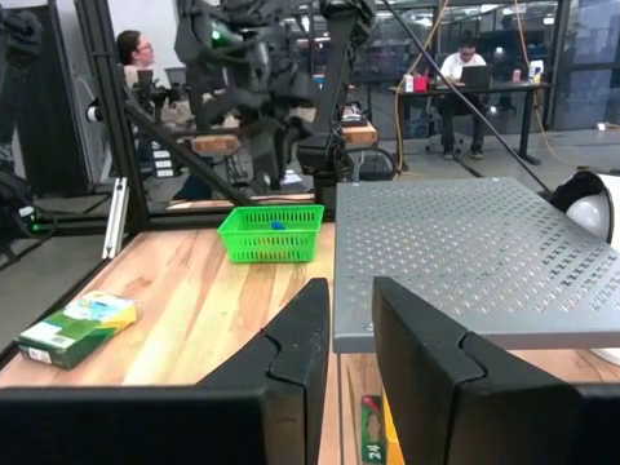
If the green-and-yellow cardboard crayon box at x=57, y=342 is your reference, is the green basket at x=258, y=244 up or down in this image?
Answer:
Up.
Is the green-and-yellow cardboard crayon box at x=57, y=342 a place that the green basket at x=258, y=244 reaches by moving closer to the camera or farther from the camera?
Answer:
Closer.
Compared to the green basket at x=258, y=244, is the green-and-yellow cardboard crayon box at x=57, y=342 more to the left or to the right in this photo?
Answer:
Left.
